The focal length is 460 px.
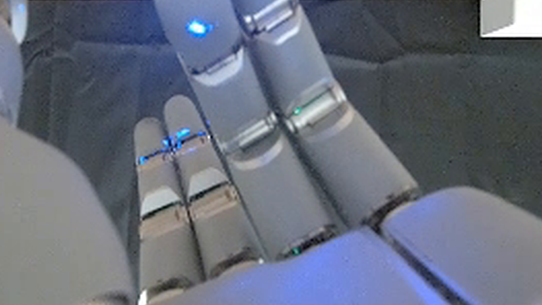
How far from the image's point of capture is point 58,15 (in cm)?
52.8

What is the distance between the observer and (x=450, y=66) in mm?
569

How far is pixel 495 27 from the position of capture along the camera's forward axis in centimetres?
54.8

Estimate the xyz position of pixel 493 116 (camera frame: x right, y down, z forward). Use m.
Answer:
(0.256, -0.038, 0.569)

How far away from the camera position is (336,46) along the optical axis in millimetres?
558

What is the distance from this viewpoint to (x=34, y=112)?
20.63 inches

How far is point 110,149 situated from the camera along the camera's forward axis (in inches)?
20.86

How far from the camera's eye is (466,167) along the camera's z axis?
0.563 m

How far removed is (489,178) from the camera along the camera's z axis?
1.851 ft

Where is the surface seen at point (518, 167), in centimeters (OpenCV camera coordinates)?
(28.3, 1.7, 56.7)

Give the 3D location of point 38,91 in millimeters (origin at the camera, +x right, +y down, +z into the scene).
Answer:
(-279, -67, 525)

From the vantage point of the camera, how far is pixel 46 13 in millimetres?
526
